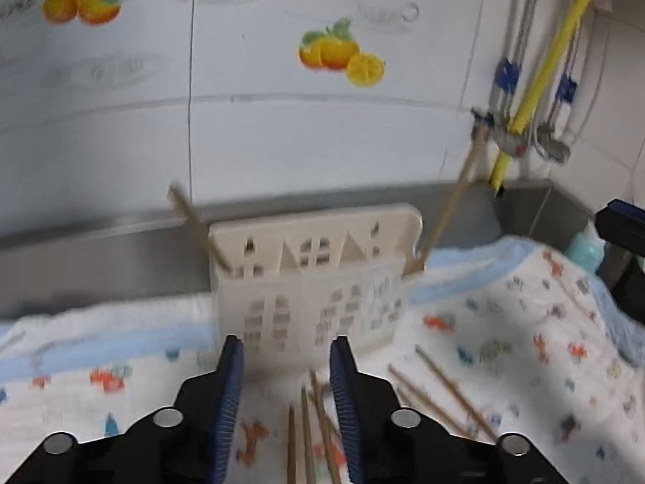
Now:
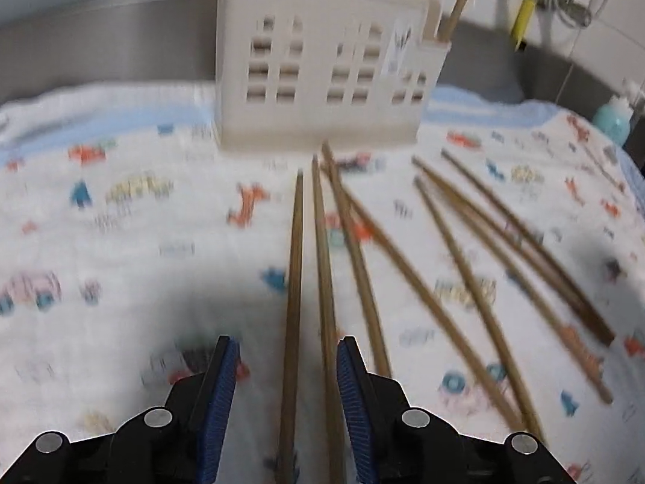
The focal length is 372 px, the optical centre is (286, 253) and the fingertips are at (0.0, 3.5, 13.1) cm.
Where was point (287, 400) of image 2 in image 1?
out of view
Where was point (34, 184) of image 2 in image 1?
[66, 410]
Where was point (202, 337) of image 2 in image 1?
out of view
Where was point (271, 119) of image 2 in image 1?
[265, 362]
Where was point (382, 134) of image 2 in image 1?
[363, 349]
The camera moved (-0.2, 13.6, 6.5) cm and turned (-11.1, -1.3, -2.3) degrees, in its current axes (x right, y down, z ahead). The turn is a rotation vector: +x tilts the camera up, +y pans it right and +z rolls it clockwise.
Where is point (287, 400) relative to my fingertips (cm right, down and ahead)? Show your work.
Match in image 1: out of view, so can't triangulate
Estimated depth ≈ 16.9 cm
Right of the camera ≈ 0.1 cm
Down from the camera ≈ 7.0 cm
Offset = (right, down, depth) − fingertips = (0.1, 7.0, 16.9) − (0.0, 3.5, 13.1) = (0.1, 3.5, 3.8) cm
Is that point where the fingertips would close? no
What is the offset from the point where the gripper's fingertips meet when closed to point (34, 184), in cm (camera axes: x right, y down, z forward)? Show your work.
Match in image 1: (66, 410)
Lens distortion: too large to triangulate
Estimated depth ≈ 24.3 cm
Right of the camera ≈ -20.1 cm
Down from the camera ≈ -5.5 cm
Offset = (right, down, depth) − fingertips = (-20.1, -5.5, 24.3) − (0.0, 3.5, 13.1) = (-20.1, -9.0, 11.2) cm
Is that point where the fingertips would close? no
